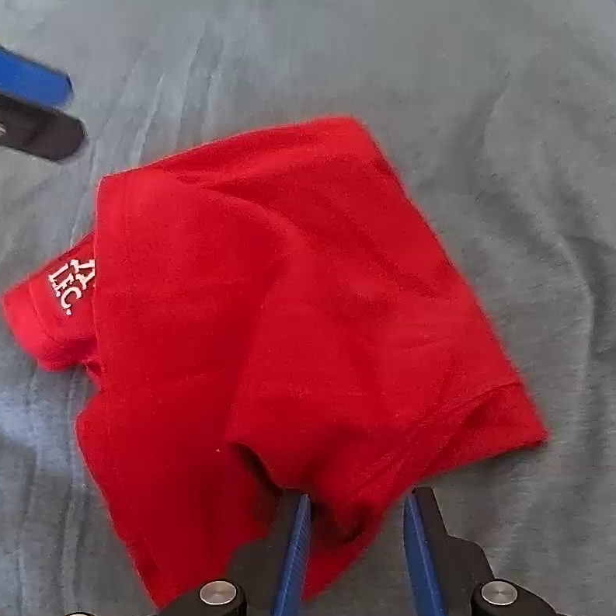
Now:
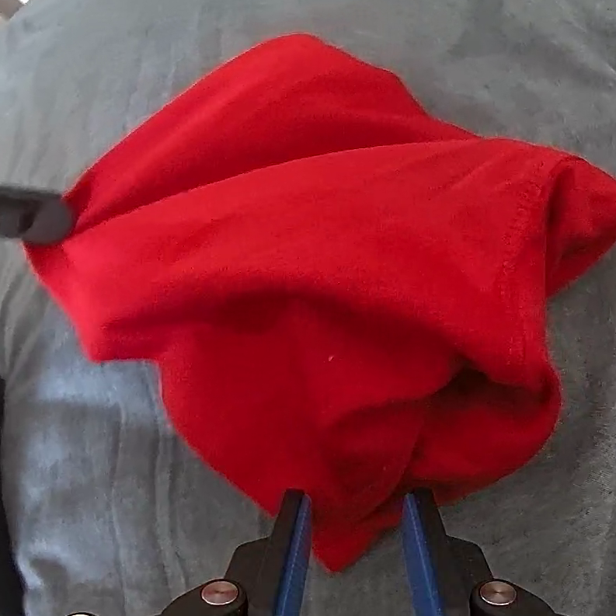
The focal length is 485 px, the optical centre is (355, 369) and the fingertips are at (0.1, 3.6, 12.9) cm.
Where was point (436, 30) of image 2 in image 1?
[412, 153]
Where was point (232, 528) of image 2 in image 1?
[133, 595]
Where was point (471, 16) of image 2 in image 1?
[449, 148]
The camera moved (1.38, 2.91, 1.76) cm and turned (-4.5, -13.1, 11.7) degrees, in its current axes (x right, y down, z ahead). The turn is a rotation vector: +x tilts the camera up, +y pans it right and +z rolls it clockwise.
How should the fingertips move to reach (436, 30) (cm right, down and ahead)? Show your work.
Match in image 1: (412, 153)
Lens distortion: too large to triangulate
Estimated depth ≈ 17.6 cm
Right of the camera ≈ 3.6 cm
Down from the camera ≈ -15.2 cm
From the fingertips = (right, down, depth) - fingertips = (3.6, -15.2, 17.6) - (0.1, 3.6, 12.9) = (3.5, -18.8, 4.7) cm
Between the fingers? no
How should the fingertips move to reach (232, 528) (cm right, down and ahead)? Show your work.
Match in image 1: (133, 595)
Lens distortion: too large to triangulate
Estimated depth ≈ 16.2 cm
Right of the camera ≈ -4.4 cm
Down from the camera ≈ 5.7 cm
From the fingertips = (right, down, depth) - fingertips = (-4.4, 5.7, 16.2) - (0.1, 3.6, 12.9) = (-4.5, 2.1, 3.3) cm
Between the fingers? no
